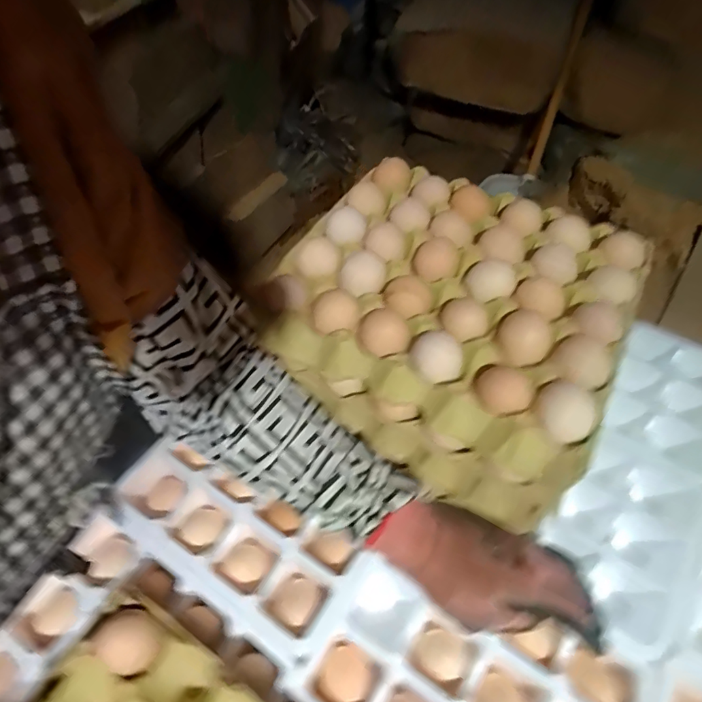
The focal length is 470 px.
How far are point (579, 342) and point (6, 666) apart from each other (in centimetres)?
52.3

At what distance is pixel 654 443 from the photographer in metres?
0.514

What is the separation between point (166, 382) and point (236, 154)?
0.961m

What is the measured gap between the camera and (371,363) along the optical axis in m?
0.372

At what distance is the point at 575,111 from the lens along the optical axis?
4.900 ft

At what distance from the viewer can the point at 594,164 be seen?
126.6cm

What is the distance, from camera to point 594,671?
1.321 ft

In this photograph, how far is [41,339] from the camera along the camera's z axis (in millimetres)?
227

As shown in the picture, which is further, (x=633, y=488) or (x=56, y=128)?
(x=633, y=488)

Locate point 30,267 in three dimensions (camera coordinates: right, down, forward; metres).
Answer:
(-0.144, -0.038, 0.212)

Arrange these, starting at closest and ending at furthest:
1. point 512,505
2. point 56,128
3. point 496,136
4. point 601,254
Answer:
point 56,128 < point 512,505 < point 601,254 < point 496,136

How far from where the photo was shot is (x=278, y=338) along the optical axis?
1.336 feet

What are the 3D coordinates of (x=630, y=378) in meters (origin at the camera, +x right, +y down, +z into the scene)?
(0.327, 0.032, 0.551)

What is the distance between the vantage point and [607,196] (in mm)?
1266

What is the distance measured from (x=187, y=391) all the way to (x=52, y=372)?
95 mm

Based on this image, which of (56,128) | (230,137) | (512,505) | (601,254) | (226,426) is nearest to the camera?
(56,128)

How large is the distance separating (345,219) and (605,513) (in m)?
0.385

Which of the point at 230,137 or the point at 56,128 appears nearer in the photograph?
the point at 56,128

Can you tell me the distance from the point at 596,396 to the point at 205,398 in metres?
0.282

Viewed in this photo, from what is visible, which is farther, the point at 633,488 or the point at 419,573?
the point at 633,488

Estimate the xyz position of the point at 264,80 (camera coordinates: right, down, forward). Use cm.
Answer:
(-21.3, -66.3, 115.6)

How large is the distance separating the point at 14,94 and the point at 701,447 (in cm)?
64.7

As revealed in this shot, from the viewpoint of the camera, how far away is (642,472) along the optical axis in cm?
49.3
